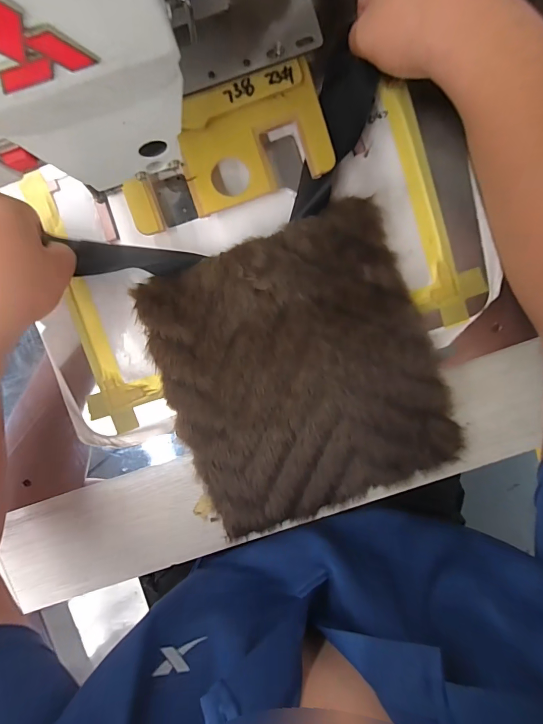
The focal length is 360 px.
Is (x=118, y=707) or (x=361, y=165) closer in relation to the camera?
(x=118, y=707)

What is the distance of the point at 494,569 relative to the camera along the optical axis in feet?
0.77

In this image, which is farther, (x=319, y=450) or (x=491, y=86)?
(x=319, y=450)

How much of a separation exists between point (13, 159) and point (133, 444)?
0.25 metres

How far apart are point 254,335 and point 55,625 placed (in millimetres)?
704

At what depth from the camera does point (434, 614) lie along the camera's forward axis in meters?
0.24

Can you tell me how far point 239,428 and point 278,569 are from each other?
14.0 cm

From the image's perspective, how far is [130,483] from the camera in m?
0.37

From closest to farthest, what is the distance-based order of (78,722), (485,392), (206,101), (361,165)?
1. (78,722)
2. (206,101)
3. (361,165)
4. (485,392)

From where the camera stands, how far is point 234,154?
30.8 cm

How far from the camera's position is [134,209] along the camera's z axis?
30.9 centimetres

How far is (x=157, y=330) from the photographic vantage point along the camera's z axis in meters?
0.33

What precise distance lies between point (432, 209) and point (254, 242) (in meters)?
0.17

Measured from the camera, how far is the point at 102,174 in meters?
0.23

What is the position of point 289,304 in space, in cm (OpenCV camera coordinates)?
(1.6, -5.2, 32.2)

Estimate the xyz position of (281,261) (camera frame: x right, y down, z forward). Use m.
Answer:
(0.009, -0.088, 0.310)

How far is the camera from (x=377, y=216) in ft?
1.04

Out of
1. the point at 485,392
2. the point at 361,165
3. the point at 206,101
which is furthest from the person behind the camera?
the point at 485,392

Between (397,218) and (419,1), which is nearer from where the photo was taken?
(419,1)

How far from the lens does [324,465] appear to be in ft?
1.15

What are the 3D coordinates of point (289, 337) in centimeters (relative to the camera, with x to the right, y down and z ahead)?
(1.6, -2.2, 32.6)

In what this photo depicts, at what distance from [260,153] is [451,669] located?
1.272 ft

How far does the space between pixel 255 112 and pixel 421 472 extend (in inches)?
14.56
